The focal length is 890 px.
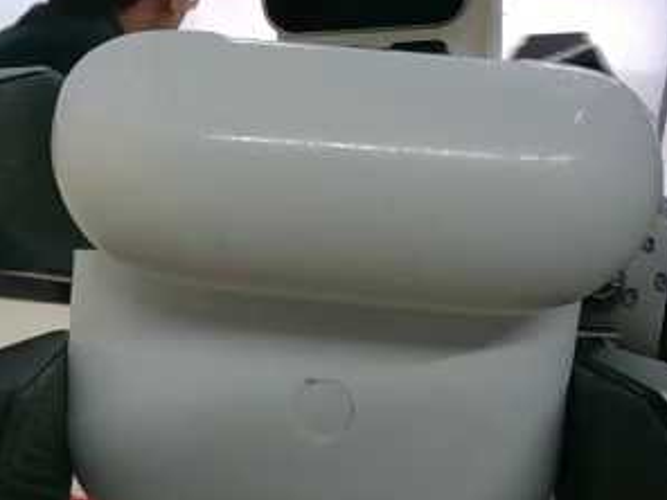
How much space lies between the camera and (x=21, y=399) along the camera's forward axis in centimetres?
7.6

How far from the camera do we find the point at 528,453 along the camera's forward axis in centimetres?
8.6

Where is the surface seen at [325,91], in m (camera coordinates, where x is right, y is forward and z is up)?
(-0.001, 0.079, 0.014)

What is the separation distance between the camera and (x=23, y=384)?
7.8cm

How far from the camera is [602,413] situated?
85mm

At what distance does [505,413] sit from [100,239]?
42mm

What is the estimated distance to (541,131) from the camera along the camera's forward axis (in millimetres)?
80

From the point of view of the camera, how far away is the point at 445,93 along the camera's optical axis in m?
0.081

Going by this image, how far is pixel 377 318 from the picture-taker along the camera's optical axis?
85 mm

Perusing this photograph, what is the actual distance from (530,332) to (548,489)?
1.7 centimetres

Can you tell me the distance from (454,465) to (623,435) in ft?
0.050

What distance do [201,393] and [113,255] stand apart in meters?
0.016

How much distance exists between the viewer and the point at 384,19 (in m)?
0.175

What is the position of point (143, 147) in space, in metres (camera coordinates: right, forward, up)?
(-0.017, 0.076, 0.009)

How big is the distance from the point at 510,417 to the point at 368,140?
0.030 meters

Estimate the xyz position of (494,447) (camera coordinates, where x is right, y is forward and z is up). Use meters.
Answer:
(0.015, 0.085, -0.019)

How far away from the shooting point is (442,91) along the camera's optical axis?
0.265 feet
